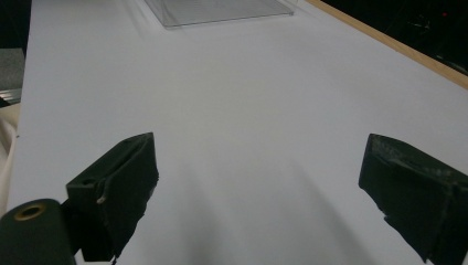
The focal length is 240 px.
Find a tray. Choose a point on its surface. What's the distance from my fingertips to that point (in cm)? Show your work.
Where the fingertips would meet: at (252, 146), depth ≈ 11.2 cm
Tray: at (221, 11), depth ≈ 42.9 cm
Forward = object depth − fingertip depth = 42.9 − 11.2 = 31.7 cm
Right of the fingertips ≈ -3.1 cm
Down from the fingertips ≈ -22.3 cm
Distance = √(forward² + right² + down²) = √(31.7² + (-3.1)² + (-22.3)²) = 38.9 cm
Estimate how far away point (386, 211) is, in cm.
7.8
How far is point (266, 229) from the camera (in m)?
0.165
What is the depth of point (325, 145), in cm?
22.6
